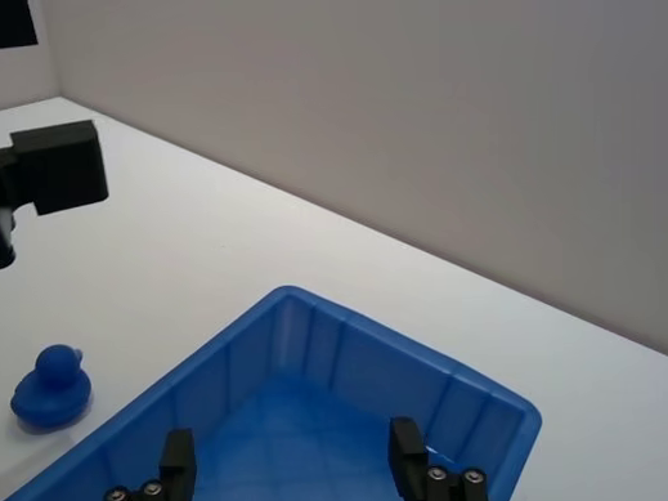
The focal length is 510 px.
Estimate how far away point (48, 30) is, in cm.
72.6
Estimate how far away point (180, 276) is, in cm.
46.2
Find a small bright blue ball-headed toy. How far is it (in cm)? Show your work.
Pixel: (52, 396)
Edges: (32, 424), (82, 353)
Size in the image = sqrt((82 - 32)**2 + (424 - 353)**2) = 87 px
Physical size ~ 5.3 cm
Distance from the camera = focal length * physical size / size in the image = 510 * 5.3 / 87 = 31.1 cm
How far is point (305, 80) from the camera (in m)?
0.519
